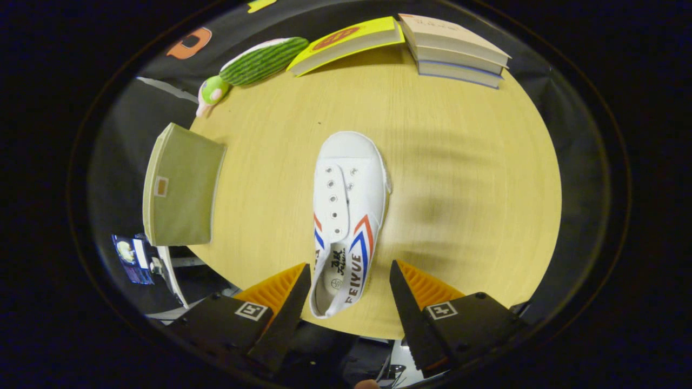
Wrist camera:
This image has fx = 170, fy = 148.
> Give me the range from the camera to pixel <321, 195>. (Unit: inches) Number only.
7
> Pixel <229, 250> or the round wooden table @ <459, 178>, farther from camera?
pixel <229, 250>
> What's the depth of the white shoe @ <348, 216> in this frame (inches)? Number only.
7
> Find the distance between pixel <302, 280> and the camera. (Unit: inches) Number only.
5
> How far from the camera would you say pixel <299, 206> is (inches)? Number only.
10
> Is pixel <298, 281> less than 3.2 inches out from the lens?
nope
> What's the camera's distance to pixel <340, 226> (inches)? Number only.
7
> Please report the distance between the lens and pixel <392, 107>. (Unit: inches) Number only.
9
